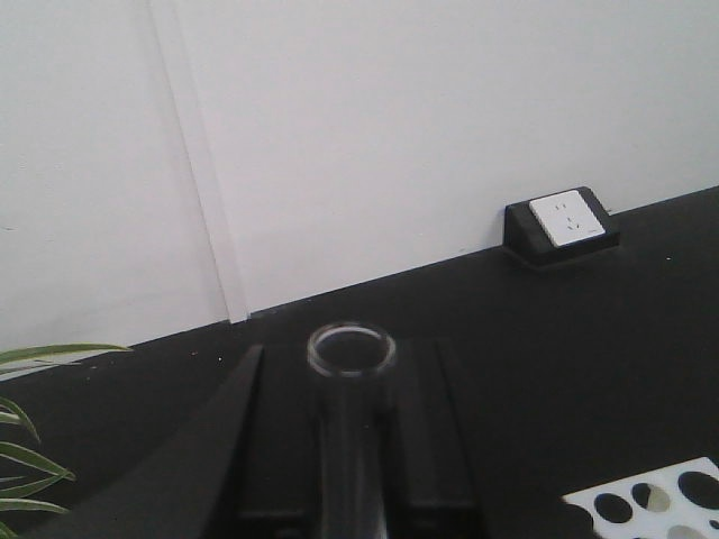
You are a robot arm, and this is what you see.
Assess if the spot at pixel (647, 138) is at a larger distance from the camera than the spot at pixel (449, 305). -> yes
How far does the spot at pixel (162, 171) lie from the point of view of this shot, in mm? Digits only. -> 672
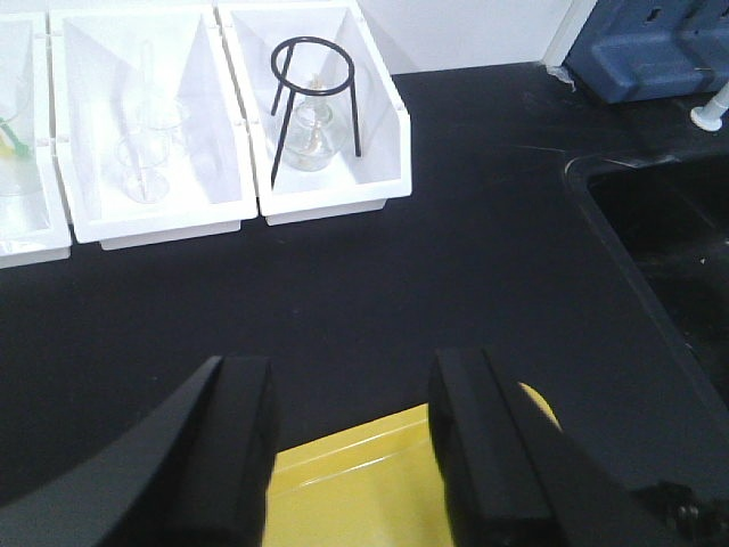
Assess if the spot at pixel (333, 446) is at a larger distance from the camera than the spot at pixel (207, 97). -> no
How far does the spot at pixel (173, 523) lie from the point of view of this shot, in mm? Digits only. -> 75
